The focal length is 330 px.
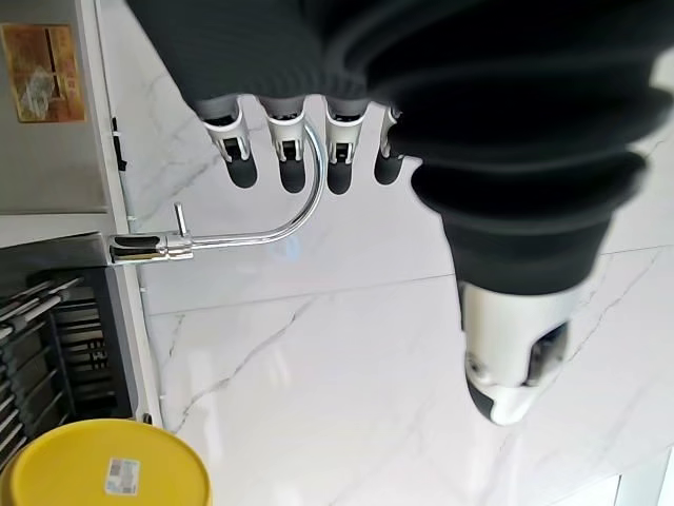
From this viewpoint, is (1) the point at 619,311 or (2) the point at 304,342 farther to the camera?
(1) the point at 619,311

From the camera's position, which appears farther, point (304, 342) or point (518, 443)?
point (518, 443)

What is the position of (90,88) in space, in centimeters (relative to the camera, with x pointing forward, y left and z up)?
(42.6, 33.0, 23.7)

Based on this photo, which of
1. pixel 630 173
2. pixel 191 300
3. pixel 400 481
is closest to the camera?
pixel 630 173

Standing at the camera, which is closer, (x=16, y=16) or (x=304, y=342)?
(x=16, y=16)

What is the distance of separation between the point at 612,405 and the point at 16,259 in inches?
55.56

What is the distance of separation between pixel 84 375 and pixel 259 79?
19.43 inches

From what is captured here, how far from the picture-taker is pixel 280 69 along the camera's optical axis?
0.07 metres

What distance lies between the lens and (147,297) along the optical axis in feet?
1.89

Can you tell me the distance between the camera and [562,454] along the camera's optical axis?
0.98m

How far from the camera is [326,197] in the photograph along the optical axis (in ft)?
2.17

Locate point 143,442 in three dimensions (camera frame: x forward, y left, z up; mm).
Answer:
(378, 231, -197)

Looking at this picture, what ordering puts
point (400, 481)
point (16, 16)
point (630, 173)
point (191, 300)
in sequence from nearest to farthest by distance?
point (630, 173) < point (16, 16) < point (191, 300) < point (400, 481)

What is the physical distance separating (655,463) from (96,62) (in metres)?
1.98

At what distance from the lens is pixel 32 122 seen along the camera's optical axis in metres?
0.40

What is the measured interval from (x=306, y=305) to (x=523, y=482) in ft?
2.81

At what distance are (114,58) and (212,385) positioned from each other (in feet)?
1.88

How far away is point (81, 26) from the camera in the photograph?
1.343ft

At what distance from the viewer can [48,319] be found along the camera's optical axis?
0.39m

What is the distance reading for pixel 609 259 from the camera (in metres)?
0.88

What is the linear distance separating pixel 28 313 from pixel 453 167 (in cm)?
36.1

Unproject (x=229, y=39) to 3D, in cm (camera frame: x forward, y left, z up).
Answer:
(6.1, 2.1, 4.3)

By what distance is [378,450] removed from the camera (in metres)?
0.81
